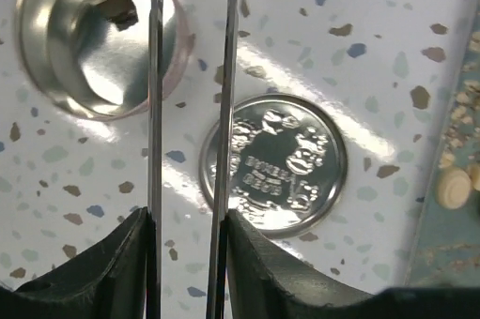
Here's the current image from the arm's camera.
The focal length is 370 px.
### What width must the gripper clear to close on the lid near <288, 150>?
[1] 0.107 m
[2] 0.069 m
[1] 0.107 m

